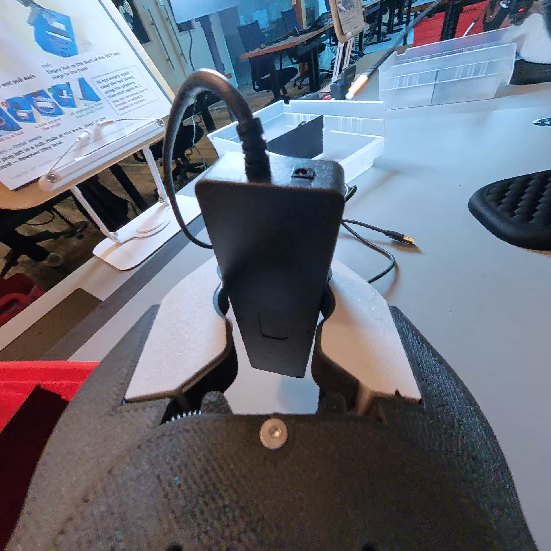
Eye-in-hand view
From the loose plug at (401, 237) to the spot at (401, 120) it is 45.1 cm.
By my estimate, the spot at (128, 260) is 42.6 cm from the camera.
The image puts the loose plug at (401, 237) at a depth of 29.6 cm.
